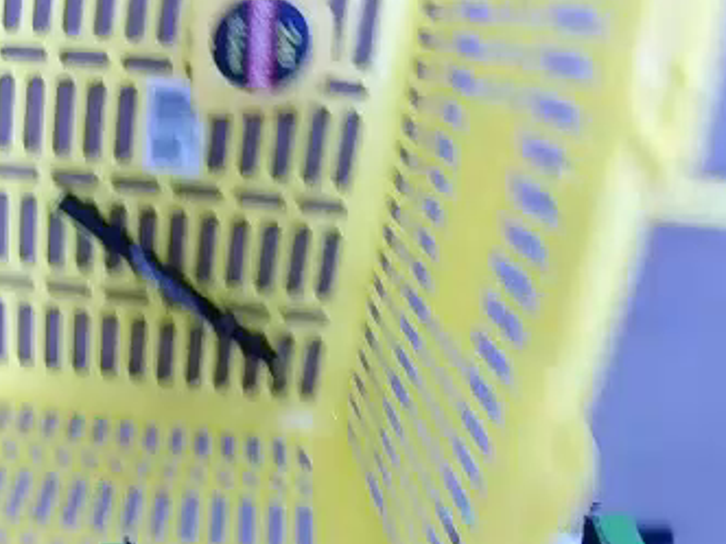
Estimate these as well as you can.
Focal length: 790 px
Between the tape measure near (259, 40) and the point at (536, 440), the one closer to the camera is the point at (536, 440).
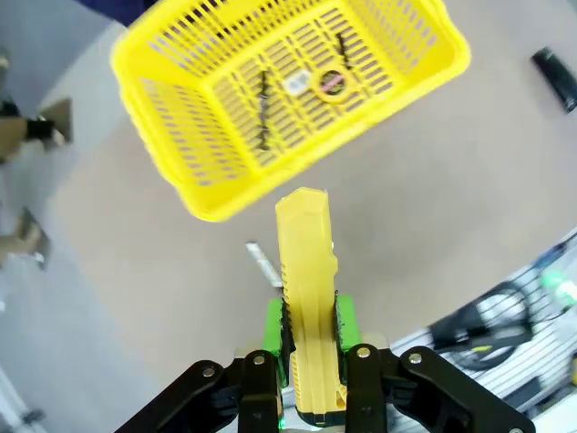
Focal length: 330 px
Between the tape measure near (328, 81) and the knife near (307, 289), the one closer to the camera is the knife.
